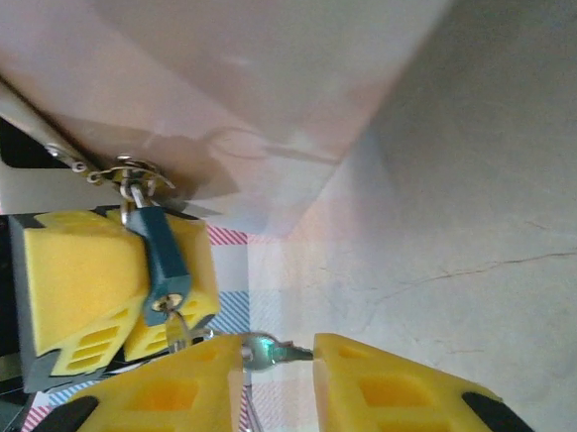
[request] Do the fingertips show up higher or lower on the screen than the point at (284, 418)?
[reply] Higher.
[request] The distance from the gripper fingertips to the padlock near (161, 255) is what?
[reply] Approximately 3.8cm.
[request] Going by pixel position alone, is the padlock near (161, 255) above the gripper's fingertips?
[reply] Yes.
